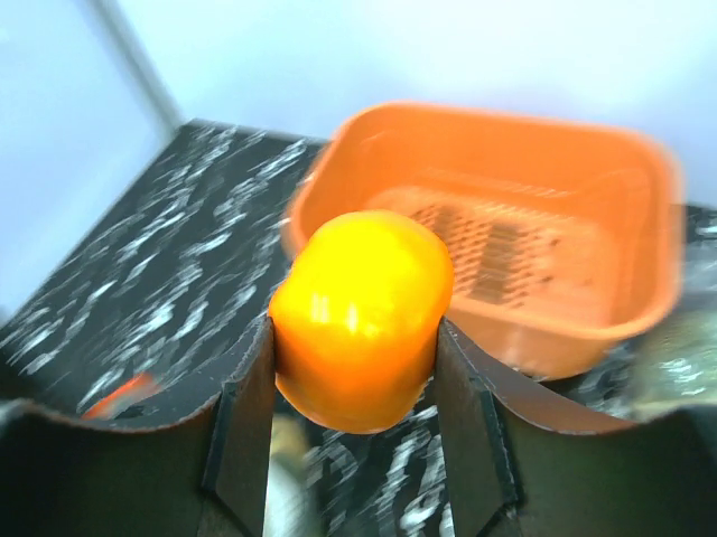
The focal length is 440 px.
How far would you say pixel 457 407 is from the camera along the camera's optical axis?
0.111m

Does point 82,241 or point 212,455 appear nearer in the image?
point 212,455

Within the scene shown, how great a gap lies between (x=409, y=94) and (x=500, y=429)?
2.178ft

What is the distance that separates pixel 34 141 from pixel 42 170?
47mm

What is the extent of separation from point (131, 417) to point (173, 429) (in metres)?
0.012

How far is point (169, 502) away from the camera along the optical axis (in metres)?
0.063

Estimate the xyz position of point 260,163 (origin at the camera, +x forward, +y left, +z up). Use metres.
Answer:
(0.800, 0.187, 0.200)

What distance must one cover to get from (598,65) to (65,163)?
0.833 m

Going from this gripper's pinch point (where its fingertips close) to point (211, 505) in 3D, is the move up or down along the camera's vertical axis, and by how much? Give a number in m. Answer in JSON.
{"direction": "down", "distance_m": 0.022}

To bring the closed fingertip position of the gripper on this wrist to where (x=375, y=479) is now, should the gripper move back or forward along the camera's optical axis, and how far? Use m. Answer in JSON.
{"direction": "forward", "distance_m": 0.329}

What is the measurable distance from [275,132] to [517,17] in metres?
0.483

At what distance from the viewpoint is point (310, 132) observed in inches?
31.96

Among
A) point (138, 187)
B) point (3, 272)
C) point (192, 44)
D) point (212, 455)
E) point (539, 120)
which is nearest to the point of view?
point (212, 455)

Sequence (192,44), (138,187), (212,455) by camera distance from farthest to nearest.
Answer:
(138,187) > (192,44) > (212,455)

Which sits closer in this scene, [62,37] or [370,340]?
[370,340]

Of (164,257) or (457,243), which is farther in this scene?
(164,257)

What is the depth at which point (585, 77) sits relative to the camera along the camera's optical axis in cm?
55.0

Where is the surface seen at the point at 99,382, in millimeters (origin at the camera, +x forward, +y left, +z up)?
(590, 358, -148)

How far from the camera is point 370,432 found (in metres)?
0.149

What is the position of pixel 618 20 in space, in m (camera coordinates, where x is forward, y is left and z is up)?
(0.487, -0.288, 0.284)

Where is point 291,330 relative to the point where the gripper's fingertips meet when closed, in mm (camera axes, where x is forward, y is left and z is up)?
(-13, 20, 2)

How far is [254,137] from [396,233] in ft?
2.555

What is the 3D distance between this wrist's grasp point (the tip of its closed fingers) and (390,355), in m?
0.021

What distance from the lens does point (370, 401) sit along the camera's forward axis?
13.6 cm

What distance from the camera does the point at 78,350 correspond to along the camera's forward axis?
622 millimetres

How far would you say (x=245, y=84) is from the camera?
0.778 meters

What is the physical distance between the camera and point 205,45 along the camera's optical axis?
2.440 ft
